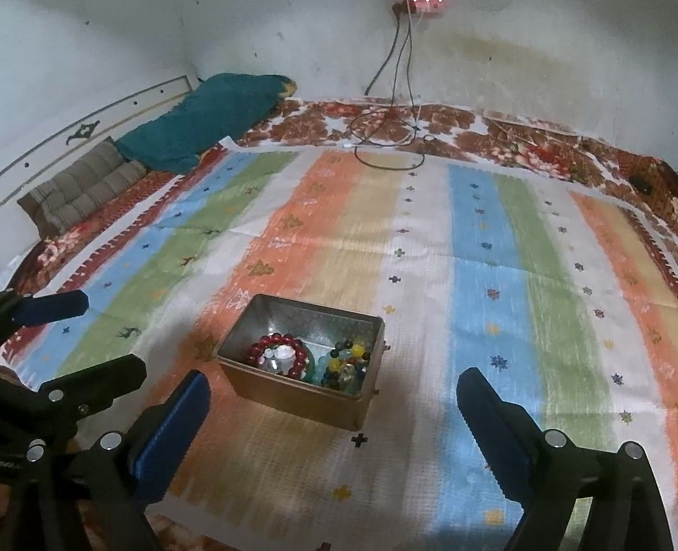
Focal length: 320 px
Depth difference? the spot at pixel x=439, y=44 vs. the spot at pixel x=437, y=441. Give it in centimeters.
55.2cm.
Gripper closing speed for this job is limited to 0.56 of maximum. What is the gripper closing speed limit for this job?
0.56 of maximum
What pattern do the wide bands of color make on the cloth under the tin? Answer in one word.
Stripes
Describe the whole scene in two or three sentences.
An open metal tin holding beaded jewelry sits on a bed covered with a colorful cloth. A teal pillow and a grey-brown cushion lie near the headboard, and dark cables hang down the pale wall at the back. Black gripper fingers with blue pads reach in from the lower edges.
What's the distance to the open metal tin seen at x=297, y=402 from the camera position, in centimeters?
26.6cm.
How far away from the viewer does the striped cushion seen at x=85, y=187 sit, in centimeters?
65.2cm.
